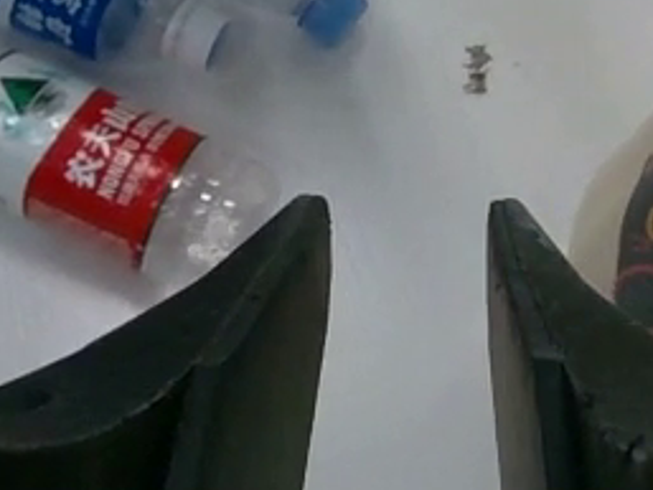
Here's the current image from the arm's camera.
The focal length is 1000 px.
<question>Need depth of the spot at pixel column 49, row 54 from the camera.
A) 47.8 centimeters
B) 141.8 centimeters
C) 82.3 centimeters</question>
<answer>A) 47.8 centimeters</answer>
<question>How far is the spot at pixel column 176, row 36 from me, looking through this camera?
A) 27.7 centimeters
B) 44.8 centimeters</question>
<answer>B) 44.8 centimeters</answer>
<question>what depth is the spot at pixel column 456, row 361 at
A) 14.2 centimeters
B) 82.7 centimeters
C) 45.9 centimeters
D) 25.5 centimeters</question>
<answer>C) 45.9 centimeters</answer>
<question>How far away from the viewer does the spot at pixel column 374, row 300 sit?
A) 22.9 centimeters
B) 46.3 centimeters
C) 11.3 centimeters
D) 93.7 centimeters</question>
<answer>B) 46.3 centimeters</answer>
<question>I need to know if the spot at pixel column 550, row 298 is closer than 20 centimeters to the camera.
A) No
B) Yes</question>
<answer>B) Yes</answer>
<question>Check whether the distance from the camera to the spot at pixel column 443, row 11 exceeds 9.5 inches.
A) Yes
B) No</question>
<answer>A) Yes</answer>
